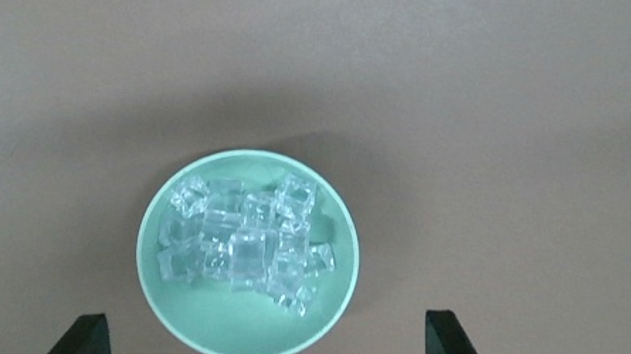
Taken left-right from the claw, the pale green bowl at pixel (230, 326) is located 1.4 inches to the left.
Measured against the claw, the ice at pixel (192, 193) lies left.
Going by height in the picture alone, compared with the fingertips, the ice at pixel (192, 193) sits higher.
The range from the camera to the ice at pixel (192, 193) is 13.7 inches.
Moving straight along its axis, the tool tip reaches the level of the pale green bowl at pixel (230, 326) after 7.3 inches.
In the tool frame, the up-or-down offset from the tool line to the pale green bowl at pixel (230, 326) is 3.8 inches down.
